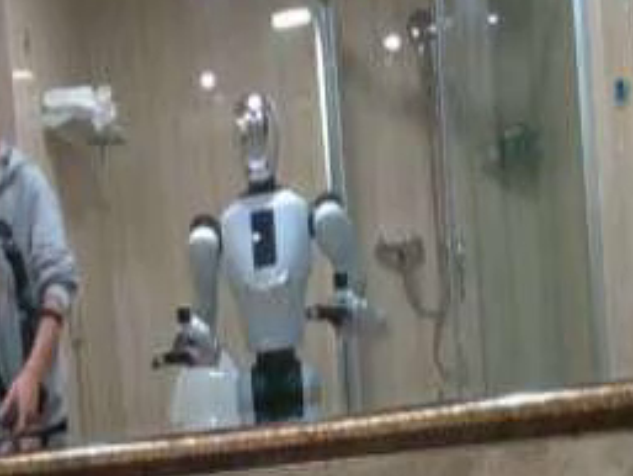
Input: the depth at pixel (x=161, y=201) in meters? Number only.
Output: 3.6
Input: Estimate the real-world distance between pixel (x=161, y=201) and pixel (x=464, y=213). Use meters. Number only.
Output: 1.3
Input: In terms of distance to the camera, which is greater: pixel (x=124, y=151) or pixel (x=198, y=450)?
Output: pixel (x=124, y=151)
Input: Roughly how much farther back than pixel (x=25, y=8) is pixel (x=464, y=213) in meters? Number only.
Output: 0.6
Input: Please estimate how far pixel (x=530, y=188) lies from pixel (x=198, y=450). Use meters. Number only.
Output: 2.5
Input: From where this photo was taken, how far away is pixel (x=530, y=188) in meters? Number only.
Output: 3.4
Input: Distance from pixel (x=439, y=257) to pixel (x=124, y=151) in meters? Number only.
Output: 1.4
